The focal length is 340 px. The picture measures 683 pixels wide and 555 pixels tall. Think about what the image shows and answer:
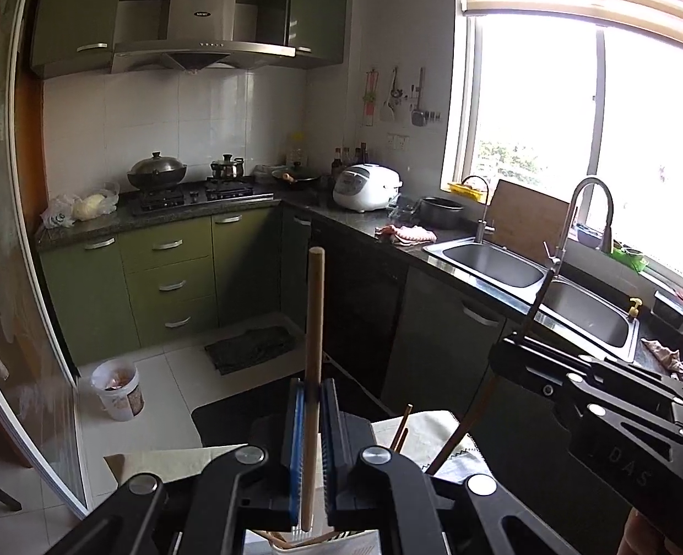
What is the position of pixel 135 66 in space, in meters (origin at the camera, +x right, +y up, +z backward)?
(-1.043, 1.165, -1.299)

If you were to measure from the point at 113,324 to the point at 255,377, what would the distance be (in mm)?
779

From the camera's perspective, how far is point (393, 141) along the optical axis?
1.76 meters

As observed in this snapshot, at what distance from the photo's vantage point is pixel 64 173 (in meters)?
1.34

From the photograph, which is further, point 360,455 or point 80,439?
point 80,439

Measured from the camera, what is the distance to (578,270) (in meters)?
1.12

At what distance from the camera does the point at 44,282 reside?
1.11m

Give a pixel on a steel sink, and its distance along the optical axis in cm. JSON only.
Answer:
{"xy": [494, 262], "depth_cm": 122.2}

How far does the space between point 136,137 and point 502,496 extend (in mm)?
2101

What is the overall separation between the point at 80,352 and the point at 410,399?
1.61 meters

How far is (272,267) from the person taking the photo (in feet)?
6.14

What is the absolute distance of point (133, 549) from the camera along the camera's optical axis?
1.49 inches

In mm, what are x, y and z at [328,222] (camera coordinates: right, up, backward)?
(-54, 237, -1456)

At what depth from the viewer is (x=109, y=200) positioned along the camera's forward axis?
4.555 ft

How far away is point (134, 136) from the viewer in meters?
1.55

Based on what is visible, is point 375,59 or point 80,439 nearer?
point 80,439

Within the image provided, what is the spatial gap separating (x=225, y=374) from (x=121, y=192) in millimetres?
1226

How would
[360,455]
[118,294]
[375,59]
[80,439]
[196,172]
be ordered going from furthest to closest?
1. [196,172]
2. [375,59]
3. [118,294]
4. [80,439]
5. [360,455]
